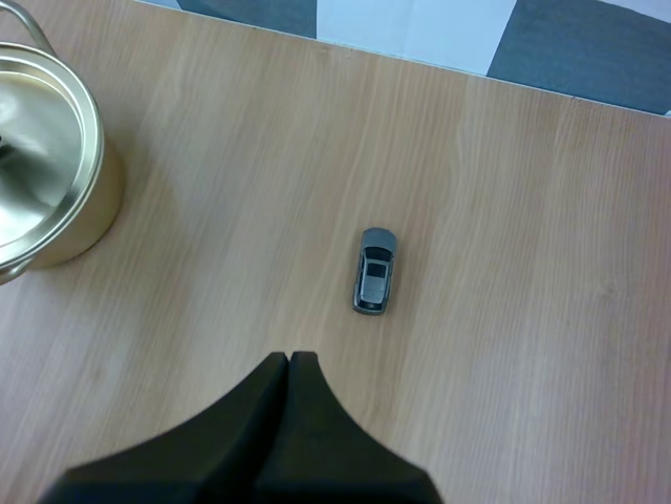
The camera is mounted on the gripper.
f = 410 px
From the camera, how far is the surface at column 220, row 435? Roughly is fine.
~66 millimetres

From the camera, how far is the toy car near column 373, row 271? Roughly is fine.
~304 millimetres

From the camera, how far is the surface at column 237, row 331? Roughly is fine.
~314 millimetres

From the camera, how far is the surface at column 600, row 310? Roughly is fine.
~313 millimetres

From the camera, how far is the surface at column 8, row 329? Roughly is fine.
~317 millimetres

From the camera, how far is the surface at column 500, row 462? Roughly is fine.
~291 millimetres

Let me check the distance from the surface at column 237, row 331 to the toy car near column 373, row 271. Roughly is fine.
~115 millimetres

